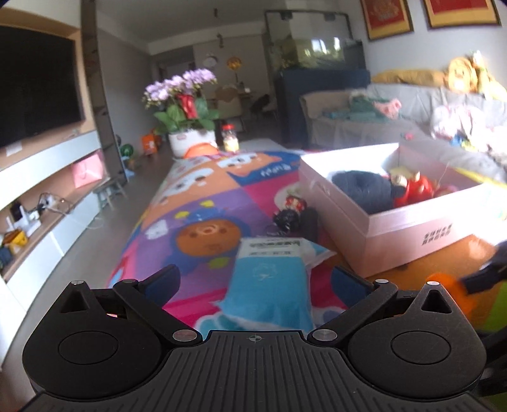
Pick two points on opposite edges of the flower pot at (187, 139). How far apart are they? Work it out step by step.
Physical size ≈ 24.8 cm
Edges: (170, 147), (215, 135)
Apparent size = √((215 - 170)² + (147 - 135)²) = 47 px
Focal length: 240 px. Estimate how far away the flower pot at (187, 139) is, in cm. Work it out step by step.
Depth = focal length · physical size / apparent size = 240 · 24.8 / 47 = 126.6 cm
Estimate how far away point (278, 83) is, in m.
2.178
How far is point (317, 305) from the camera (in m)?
0.191
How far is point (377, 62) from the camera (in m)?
1.796
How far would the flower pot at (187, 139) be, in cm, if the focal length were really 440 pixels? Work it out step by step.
Depth = focal length · physical size / apparent size = 440 · 24.8 / 47 = 232.2 cm
